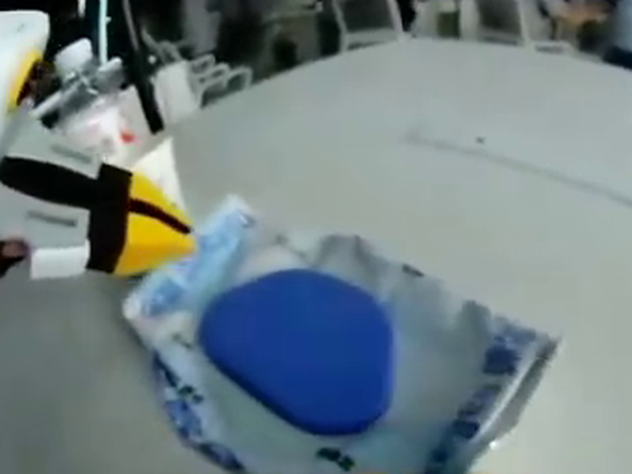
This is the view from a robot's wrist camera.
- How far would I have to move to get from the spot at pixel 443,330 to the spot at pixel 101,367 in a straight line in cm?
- 20.2 centimeters.
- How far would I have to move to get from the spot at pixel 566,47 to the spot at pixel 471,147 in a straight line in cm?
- 231.4 centimeters.
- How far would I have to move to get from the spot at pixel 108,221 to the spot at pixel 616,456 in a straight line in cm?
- 24.7 centimeters.
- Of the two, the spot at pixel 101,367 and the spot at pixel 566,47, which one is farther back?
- The spot at pixel 566,47.
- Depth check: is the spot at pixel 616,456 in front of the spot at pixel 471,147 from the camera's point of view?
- Yes.
